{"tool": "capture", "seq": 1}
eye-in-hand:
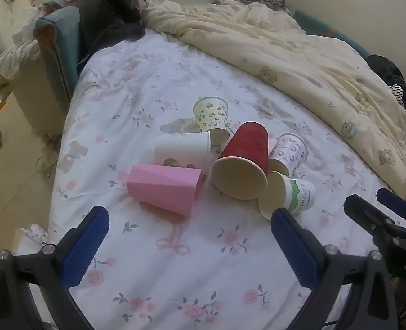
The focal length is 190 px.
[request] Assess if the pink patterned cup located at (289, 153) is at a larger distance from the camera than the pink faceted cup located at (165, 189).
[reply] Yes.
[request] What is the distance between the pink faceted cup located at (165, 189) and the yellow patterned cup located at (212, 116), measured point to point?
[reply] 6.3 in.
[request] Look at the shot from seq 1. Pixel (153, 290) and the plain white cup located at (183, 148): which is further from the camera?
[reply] The plain white cup located at (183, 148).
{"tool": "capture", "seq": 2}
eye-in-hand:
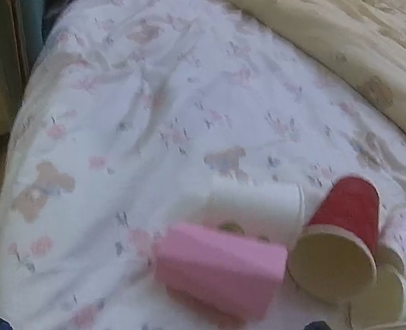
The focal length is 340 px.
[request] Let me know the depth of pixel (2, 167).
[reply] 33.1 in.
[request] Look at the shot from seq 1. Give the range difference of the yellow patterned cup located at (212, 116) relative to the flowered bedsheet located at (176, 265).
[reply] 4.0 in.
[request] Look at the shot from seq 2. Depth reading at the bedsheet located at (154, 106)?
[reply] 15.9 in.
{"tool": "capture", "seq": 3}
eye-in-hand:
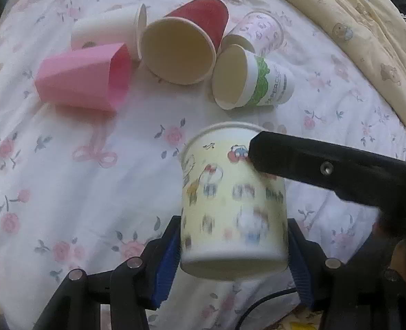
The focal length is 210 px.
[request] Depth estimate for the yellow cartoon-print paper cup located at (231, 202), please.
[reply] 3.5 in.
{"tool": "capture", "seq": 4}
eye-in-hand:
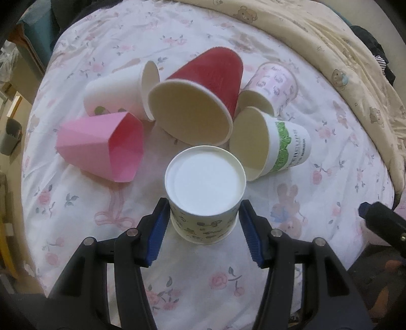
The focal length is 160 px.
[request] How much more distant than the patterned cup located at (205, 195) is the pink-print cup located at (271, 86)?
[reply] 2.5 in.
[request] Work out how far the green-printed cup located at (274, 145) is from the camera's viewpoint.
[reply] 4.8 in.
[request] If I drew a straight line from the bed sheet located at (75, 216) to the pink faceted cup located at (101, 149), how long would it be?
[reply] 3.9 in.
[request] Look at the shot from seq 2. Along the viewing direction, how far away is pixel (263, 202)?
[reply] 11.1 in.
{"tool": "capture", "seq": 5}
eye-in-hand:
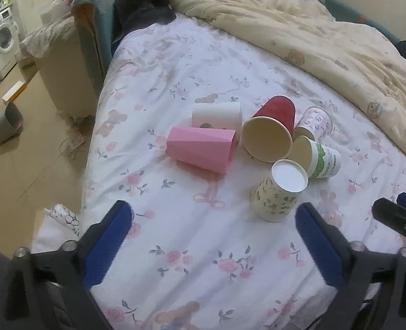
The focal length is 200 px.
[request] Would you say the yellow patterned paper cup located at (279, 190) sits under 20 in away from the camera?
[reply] Yes.
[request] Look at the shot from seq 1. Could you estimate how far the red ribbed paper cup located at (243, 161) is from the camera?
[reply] 9.8 in.
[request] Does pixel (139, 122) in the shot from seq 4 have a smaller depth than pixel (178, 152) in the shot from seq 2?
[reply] Yes.
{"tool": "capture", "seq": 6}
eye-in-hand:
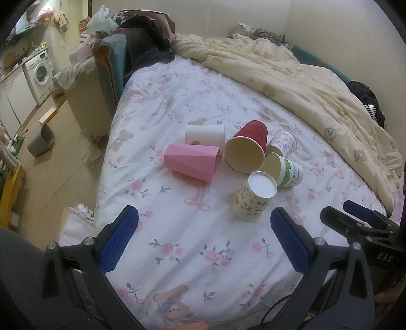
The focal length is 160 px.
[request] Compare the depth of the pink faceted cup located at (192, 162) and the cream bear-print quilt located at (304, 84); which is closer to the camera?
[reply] The pink faceted cup.
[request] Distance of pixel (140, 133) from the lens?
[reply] 13.3 in.
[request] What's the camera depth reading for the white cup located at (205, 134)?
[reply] 12.1 in.
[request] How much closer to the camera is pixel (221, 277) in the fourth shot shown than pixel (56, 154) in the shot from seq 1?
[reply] 25.3 in.
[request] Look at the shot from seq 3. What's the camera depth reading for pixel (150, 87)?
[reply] 9.0 in.
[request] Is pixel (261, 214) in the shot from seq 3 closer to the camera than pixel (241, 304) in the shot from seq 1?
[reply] Yes.
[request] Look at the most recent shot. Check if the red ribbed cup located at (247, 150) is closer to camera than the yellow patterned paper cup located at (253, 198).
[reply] No.
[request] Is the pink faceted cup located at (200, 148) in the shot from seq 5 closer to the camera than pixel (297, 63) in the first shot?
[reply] Yes.
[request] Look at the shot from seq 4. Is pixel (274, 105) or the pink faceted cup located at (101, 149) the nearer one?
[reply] The pink faceted cup located at (101, 149).
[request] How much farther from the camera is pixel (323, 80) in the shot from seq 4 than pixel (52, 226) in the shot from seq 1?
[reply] 2.1 in.
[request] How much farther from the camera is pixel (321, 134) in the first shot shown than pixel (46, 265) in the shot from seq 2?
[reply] 7.3 in.
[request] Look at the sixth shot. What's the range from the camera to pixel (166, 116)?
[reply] 15.5 in.
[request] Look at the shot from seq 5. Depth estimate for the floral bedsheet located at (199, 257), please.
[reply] 9.3 in.
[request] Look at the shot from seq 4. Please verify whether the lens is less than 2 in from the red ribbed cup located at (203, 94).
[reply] No.
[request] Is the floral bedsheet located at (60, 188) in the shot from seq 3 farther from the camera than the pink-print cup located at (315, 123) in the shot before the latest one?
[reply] No.
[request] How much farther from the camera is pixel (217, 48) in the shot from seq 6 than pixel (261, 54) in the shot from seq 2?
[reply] 4.3 in.
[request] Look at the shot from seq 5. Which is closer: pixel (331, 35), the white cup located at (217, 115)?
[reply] The white cup located at (217, 115).
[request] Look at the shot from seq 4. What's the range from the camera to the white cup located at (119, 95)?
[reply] 5.0 in.
